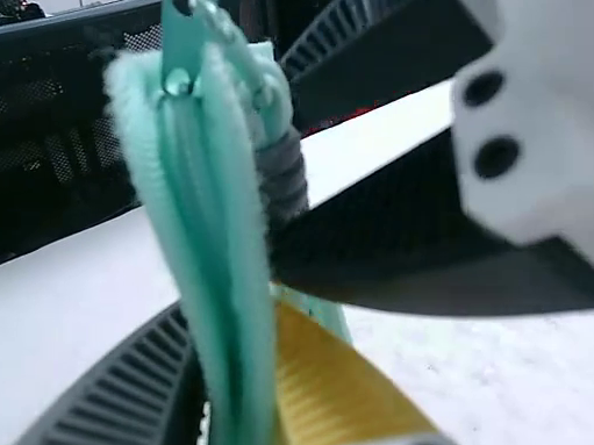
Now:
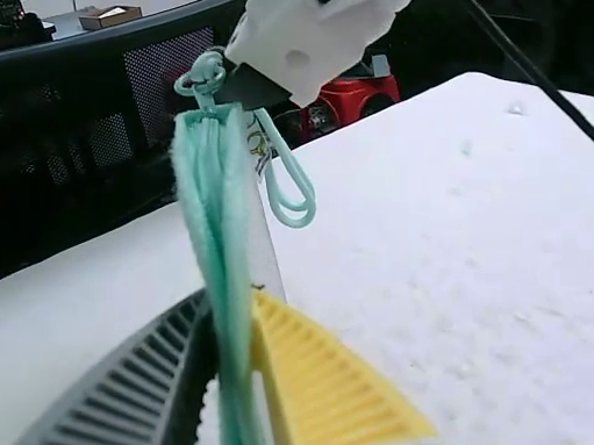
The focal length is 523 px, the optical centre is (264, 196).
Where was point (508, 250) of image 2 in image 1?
hidden
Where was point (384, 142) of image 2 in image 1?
[396, 133]
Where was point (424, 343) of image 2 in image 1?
[443, 345]
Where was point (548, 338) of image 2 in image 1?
[580, 341]
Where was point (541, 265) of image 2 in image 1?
hidden
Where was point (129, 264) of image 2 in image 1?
[125, 257]
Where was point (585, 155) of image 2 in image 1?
out of view
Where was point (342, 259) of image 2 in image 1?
hidden
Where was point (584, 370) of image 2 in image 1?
out of view
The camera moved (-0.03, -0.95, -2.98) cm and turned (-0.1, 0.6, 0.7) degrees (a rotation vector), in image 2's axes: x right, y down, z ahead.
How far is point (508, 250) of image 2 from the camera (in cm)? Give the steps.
Match in image 1: hidden, so can't triangulate
Depth by eye: about 40.3 cm
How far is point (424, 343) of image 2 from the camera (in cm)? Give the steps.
Match in image 1: (443, 345)
Lens distortion: small
Without the rotation = (443, 345) rotated by (0.1, -0.6, -0.7) degrees = (439, 341)
Shift in x = 439 - 424 = 15 px
Pixels from centre = 439 - 264 = 175 px
Depth = (focal length * move right - pixels from centre * move ahead) / shift = (523 * (-0.03) - 175 * (-2.98)) / 15 = (-15.69 - (-521.5)) / 15 = 505.81 / 15 = 33.7 cm
